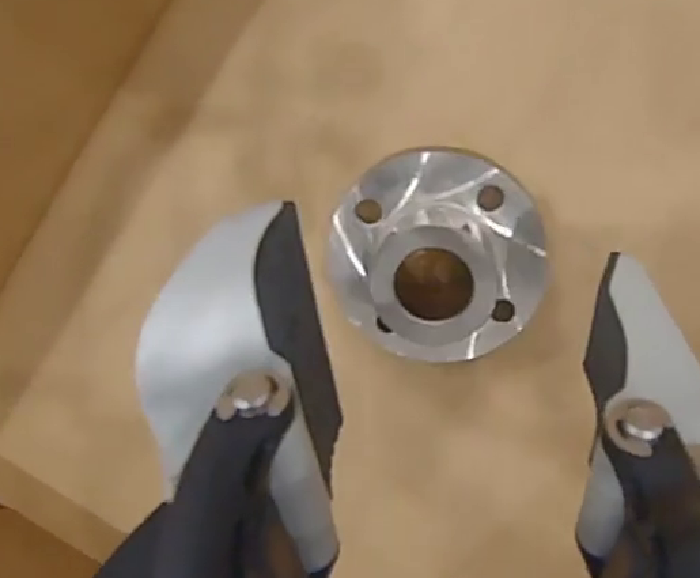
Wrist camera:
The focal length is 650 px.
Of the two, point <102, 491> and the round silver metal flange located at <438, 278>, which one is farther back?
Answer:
point <102, 491>
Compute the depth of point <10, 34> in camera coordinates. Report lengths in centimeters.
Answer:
11.4 centimeters
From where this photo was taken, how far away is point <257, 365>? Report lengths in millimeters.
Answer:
101 millimeters
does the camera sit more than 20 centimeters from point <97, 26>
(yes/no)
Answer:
no
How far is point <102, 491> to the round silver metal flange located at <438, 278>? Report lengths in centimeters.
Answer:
12.2 centimeters
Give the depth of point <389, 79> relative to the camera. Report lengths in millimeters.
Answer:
149 millimeters
